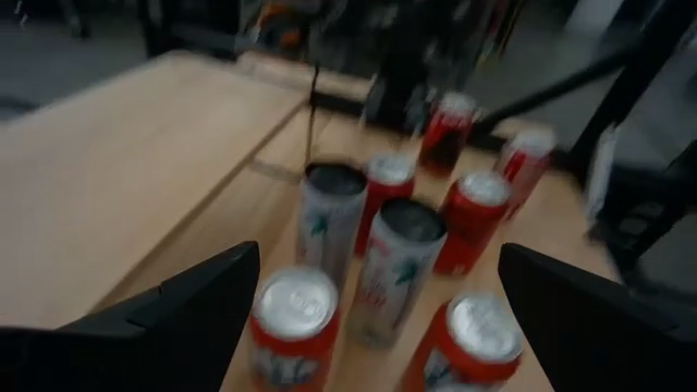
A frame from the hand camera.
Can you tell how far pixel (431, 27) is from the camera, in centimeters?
Approx. 37.5 cm.
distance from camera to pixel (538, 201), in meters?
Approx. 0.595 m.
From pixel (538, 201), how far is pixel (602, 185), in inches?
Approx. 4.7 in.
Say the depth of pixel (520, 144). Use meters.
Approx. 0.471 m.
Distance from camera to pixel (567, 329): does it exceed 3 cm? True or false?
True.
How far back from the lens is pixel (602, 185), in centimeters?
Approx. 60.2 cm.
